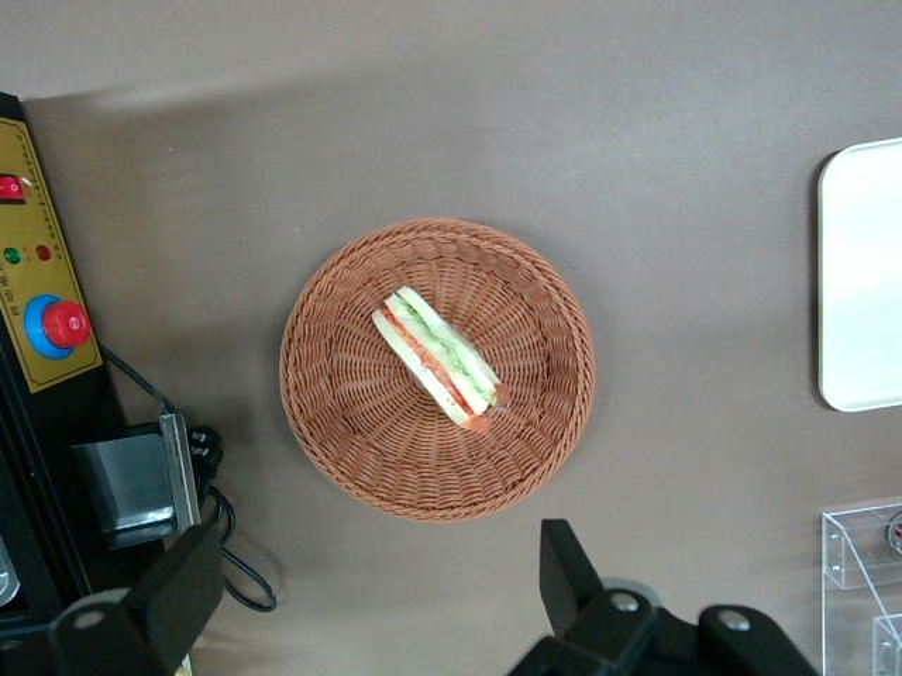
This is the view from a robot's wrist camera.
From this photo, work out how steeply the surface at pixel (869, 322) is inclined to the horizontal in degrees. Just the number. 0
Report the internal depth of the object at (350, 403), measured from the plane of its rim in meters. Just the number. 0.046
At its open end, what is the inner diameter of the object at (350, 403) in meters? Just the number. 0.274
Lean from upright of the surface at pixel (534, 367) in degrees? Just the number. 87
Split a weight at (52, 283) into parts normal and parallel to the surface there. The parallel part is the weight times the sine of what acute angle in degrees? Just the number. 85
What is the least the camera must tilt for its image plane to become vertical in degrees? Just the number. 78
